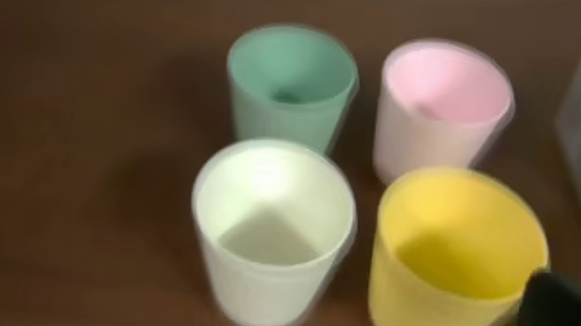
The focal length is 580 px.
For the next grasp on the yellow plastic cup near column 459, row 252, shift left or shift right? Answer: Looks like right.
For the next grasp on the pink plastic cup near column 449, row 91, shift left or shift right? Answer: Looks like right.
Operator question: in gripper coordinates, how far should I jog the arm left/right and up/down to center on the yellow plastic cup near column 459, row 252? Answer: The gripper should go 11.5 cm right and 14.3 cm down.
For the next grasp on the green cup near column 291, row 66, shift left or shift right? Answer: Looks like right.
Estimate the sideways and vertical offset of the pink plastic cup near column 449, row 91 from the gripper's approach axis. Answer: The sideways and vertical offset from the gripper's axis to the pink plastic cup near column 449, row 91 is 13.1 cm right and 9.0 cm down.
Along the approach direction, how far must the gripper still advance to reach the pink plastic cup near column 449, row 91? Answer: I'd say 27.5 cm.
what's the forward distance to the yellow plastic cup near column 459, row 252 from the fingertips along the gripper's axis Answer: 17.9 cm.
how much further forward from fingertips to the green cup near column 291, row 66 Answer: 29.1 cm in the pointing direction.
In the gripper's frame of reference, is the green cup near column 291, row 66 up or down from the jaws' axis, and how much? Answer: For the arm to point straight at the green cup near column 291, row 66, its up/down shift in the gripper's own frame is 7.9 cm down.
